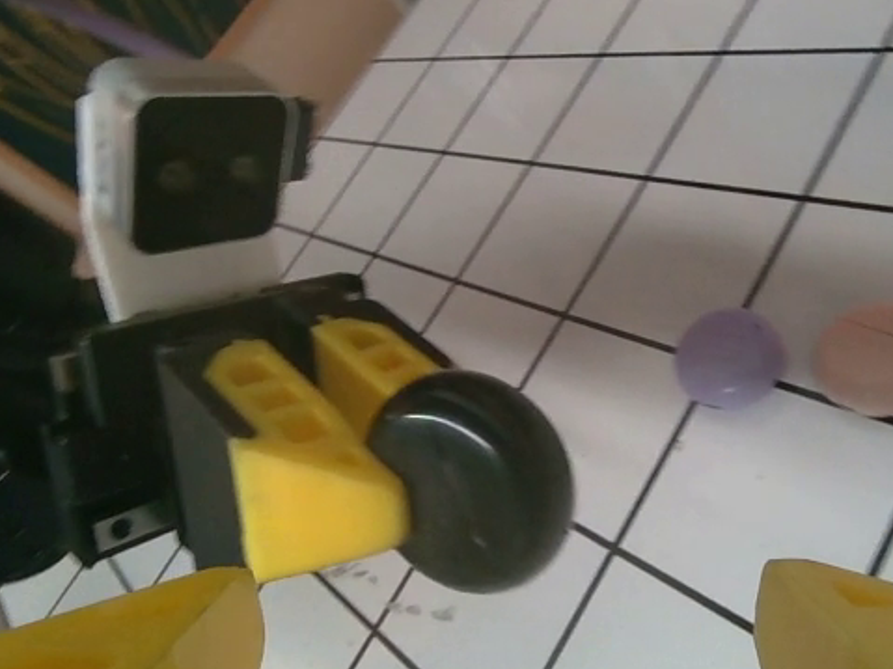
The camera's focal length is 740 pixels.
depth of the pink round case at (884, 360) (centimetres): 29
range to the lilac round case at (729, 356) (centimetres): 33
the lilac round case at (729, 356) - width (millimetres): 48
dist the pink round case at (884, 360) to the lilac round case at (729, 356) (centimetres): 6
